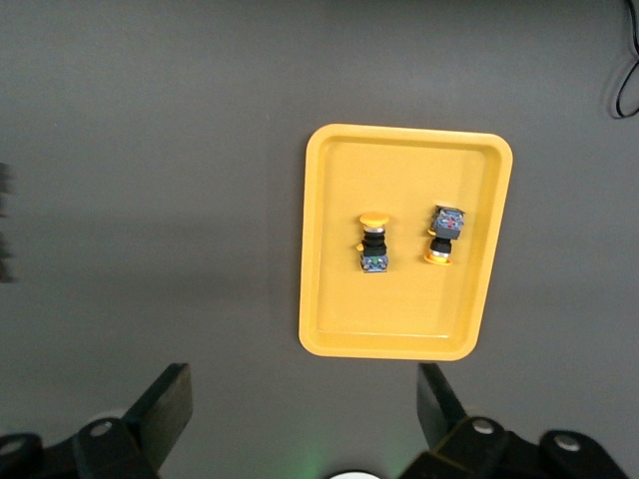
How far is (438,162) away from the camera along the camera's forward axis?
51.9 cm

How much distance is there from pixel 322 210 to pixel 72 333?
17.24 inches

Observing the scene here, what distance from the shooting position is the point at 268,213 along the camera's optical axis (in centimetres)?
54.1

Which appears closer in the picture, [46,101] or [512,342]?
[46,101]

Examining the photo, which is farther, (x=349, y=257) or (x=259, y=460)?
(x=259, y=460)

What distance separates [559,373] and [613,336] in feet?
0.327

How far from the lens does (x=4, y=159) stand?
1.698ft

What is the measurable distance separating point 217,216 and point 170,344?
22.7cm

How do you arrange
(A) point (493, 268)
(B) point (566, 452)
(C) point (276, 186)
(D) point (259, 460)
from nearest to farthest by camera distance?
(B) point (566, 452) < (C) point (276, 186) < (A) point (493, 268) < (D) point (259, 460)

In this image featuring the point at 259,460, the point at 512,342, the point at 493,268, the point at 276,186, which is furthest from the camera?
the point at 259,460

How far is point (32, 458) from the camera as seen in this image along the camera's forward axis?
0.313ft

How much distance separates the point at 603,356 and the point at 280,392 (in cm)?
52.5

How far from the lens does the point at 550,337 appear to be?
1.980 ft

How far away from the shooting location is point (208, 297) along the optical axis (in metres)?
0.581

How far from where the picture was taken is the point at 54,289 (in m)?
0.575

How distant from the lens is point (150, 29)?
471 millimetres

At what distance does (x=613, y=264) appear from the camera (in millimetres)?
566

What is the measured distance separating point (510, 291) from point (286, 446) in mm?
454

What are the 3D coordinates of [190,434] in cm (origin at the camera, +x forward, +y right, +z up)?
(65.7, -22.7, -33.2)

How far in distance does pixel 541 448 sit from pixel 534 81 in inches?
20.32

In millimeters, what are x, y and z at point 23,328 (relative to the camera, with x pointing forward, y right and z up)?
(594, -464, -137)

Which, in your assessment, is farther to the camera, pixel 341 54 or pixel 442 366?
pixel 442 366

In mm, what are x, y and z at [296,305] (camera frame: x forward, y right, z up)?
(585, -40, -98)
